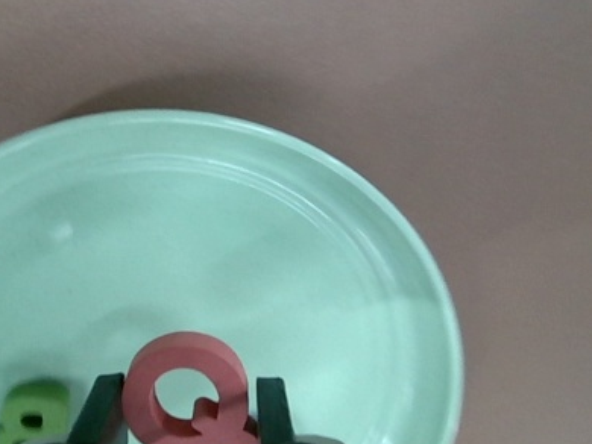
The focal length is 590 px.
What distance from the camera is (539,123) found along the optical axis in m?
0.21

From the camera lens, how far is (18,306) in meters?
0.18

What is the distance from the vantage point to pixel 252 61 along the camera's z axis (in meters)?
0.18

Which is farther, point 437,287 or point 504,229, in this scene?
point 504,229

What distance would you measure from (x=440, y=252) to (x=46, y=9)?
153 mm

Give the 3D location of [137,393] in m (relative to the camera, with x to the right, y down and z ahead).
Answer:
(-0.040, 0.043, 0.147)

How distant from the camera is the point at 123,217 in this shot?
7.15 inches

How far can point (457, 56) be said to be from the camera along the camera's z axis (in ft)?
0.63

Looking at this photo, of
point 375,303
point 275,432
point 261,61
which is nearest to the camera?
point 275,432

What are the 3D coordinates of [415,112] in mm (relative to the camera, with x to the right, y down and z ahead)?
(38, -36, 196)

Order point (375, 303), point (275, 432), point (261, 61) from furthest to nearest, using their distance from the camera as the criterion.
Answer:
point (375, 303)
point (261, 61)
point (275, 432)

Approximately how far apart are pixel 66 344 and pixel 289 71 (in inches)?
4.59

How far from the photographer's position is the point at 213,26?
0.17 meters

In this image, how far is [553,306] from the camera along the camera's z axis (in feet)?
0.76

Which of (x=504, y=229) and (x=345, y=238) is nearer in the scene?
(x=345, y=238)

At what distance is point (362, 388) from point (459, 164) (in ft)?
0.28

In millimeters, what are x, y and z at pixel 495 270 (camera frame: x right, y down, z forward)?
(71, 17, 222)

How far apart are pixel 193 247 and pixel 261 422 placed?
0.07 meters

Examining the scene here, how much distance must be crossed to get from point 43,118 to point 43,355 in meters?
0.08

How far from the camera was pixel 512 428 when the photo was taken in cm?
24.7

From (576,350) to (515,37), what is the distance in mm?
124

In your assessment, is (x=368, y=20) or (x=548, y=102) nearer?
(x=368, y=20)

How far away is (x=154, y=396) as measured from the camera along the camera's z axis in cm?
15.0
